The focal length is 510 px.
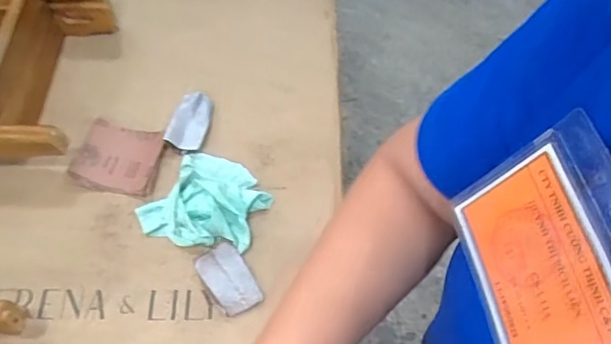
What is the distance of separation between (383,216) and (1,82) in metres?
0.73

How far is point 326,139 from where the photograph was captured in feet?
2.77

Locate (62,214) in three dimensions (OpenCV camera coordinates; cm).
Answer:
(-39.5, 7.0, 82.0)

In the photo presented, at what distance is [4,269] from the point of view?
77.2 centimetres

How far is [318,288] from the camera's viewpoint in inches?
13.88

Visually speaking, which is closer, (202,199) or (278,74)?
(202,199)

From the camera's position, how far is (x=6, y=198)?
0.82m

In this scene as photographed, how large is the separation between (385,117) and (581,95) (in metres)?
1.45

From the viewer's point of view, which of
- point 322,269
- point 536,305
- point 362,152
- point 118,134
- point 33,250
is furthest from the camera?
point 362,152

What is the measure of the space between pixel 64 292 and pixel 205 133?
0.34 metres

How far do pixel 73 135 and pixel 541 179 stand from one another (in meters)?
0.81

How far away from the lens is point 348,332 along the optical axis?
34.2 cm

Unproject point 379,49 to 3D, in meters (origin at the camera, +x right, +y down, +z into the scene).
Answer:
(0.245, -0.407, 1.762)

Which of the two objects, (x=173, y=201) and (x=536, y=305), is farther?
(x=173, y=201)

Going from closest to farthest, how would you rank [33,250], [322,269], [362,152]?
[322,269]
[33,250]
[362,152]

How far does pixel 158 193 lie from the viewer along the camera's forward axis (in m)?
0.83

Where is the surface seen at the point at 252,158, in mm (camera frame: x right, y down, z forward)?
(-89, -20, 857)

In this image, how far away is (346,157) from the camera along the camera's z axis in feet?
5.19

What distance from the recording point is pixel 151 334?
726 mm

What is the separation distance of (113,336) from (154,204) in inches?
8.20

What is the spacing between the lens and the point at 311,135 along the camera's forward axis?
2.783 feet

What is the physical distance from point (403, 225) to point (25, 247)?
2.201 feet

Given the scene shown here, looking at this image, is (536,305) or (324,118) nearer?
(536,305)
